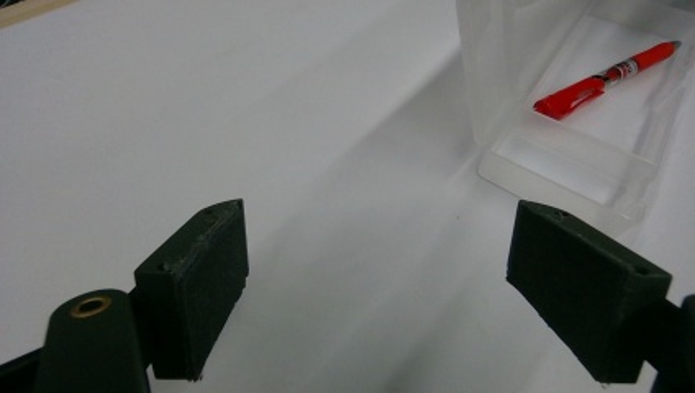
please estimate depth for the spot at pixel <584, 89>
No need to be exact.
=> 22 centimetres
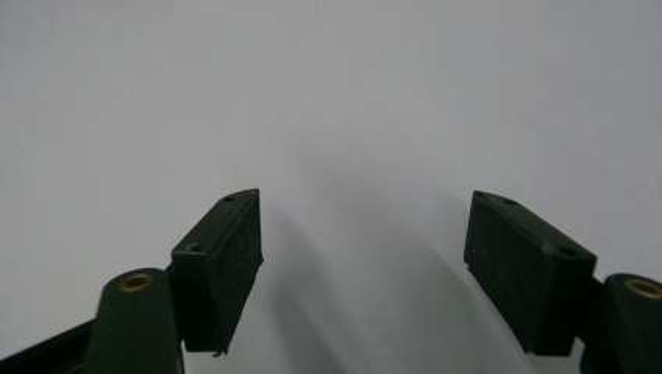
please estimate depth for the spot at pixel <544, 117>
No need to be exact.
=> 14 centimetres
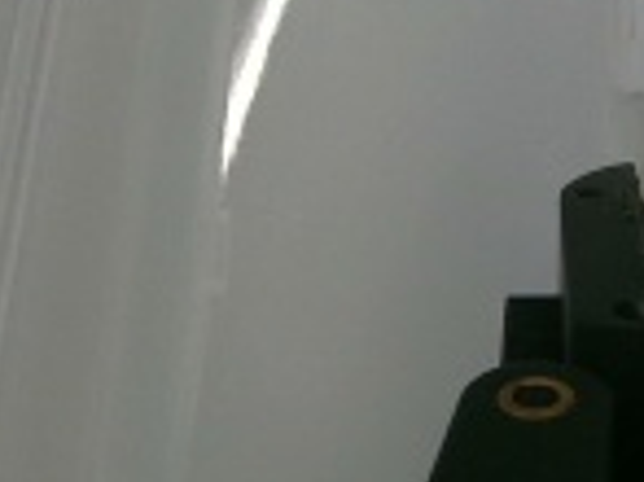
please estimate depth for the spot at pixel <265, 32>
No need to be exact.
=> 21 centimetres
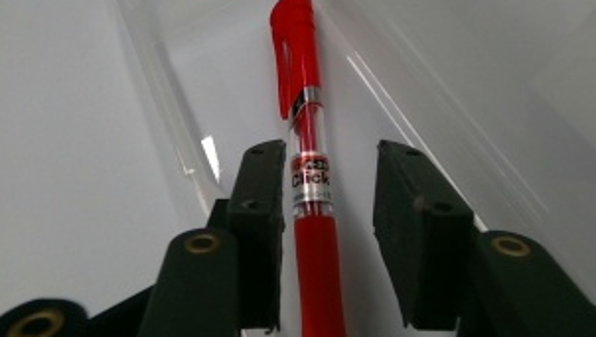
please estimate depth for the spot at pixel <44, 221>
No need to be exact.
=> 15 centimetres
